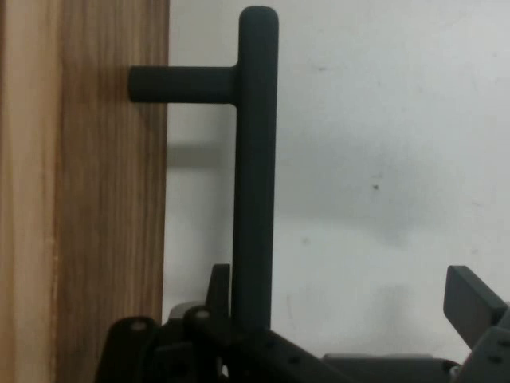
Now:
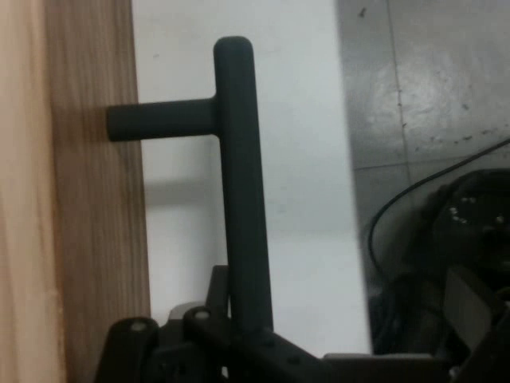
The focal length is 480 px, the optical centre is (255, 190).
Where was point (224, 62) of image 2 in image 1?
moved
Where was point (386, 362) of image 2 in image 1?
on the gripper
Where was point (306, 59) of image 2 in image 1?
out of view
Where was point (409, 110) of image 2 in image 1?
out of view
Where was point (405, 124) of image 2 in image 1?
out of view
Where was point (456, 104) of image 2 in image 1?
out of view
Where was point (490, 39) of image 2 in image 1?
out of view
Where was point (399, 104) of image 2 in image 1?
out of view
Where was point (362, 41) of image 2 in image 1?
out of view
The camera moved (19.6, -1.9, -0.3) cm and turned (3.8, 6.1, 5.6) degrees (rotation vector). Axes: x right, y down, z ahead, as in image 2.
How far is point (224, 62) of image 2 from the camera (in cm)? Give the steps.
Match in image 1: it moved, so can't triangulate
Estimated depth ≈ 14.7 cm
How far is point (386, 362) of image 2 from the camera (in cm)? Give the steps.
Match in image 1: it moves with the camera, so can't triangulate
Estimated depth ≈ 10.6 cm
